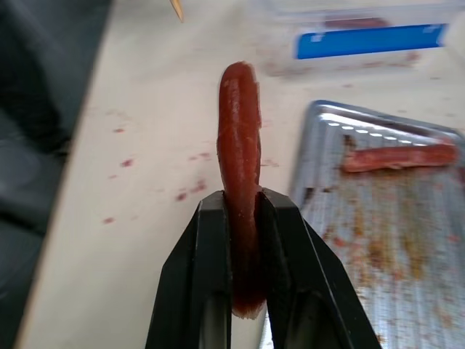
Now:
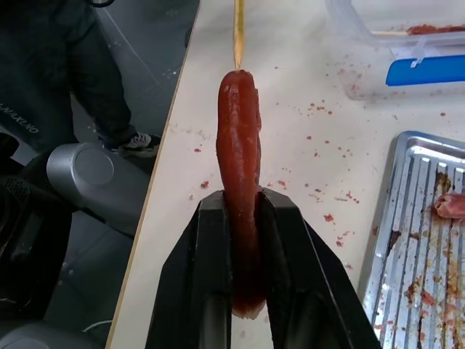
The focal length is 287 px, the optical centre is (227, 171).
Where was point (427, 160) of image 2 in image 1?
[334, 124]
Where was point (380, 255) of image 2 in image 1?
hidden
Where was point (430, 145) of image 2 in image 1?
[335, 111]
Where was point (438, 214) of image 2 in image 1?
[345, 169]
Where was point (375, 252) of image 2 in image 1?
hidden
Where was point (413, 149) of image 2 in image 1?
[320, 116]
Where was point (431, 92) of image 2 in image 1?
[336, 67]
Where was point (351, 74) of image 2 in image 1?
[267, 53]
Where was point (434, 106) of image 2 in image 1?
[340, 78]
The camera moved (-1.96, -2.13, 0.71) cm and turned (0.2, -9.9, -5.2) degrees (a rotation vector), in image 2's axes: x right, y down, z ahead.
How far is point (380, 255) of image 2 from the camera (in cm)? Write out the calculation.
In image 1: hidden, so can't triangulate
Estimated depth ≈ 18.9 cm
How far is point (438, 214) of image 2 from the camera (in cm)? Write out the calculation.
In image 1: (345, 169)
Lens distortion: too large to triangulate
Estimated depth ≈ 19.9 cm
